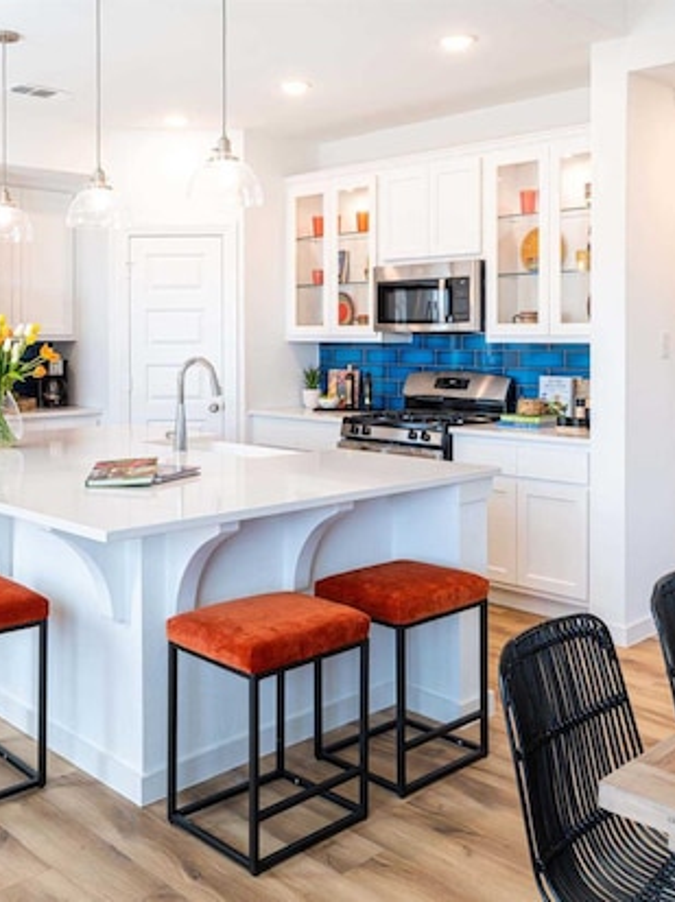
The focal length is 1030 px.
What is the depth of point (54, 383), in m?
6.410
